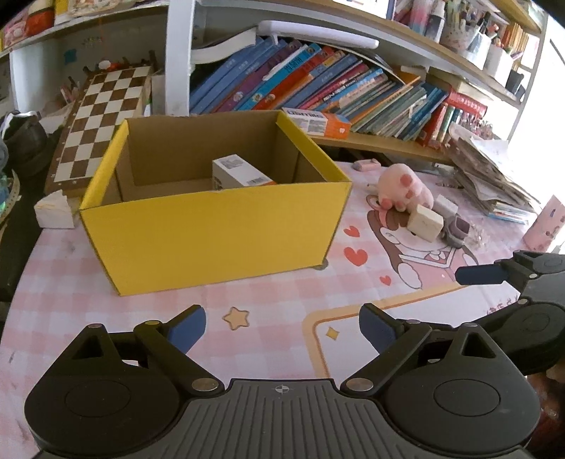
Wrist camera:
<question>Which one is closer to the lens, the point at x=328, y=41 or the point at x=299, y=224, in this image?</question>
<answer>the point at x=299, y=224</answer>
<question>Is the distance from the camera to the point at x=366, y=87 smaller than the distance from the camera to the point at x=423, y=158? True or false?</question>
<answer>true</answer>
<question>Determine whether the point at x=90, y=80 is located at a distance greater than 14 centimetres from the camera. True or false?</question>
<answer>true</answer>
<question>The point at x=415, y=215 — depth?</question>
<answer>38.7 centimetres</answer>
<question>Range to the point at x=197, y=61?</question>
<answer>37.1 centimetres</answer>
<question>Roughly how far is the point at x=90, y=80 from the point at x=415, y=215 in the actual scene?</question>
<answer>66.3 centimetres</answer>
